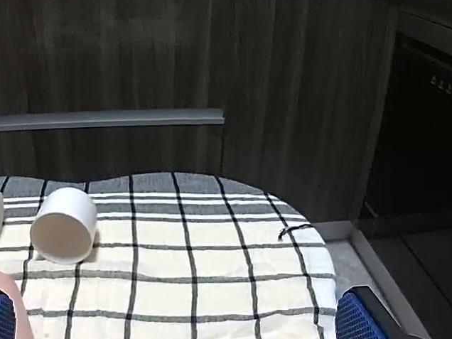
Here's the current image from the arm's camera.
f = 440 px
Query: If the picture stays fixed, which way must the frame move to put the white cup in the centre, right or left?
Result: left
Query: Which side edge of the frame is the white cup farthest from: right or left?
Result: right
